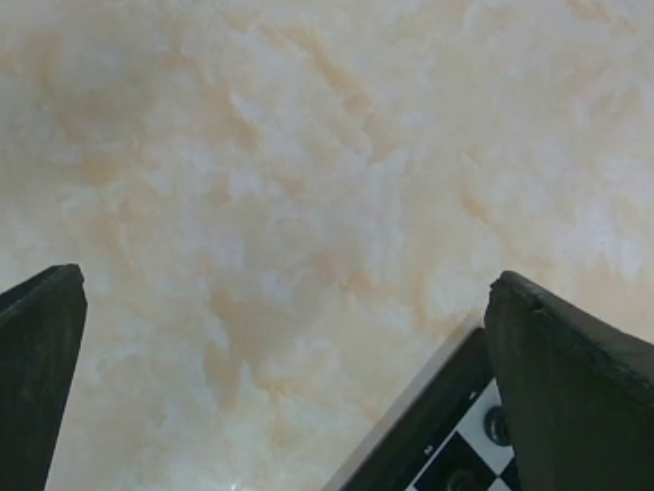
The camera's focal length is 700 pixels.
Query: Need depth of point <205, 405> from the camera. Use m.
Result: Point <205, 405> sits about 0.29 metres away.
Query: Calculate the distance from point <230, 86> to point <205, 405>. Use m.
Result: Estimated: 0.13 metres.
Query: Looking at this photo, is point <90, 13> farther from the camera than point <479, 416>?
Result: Nope
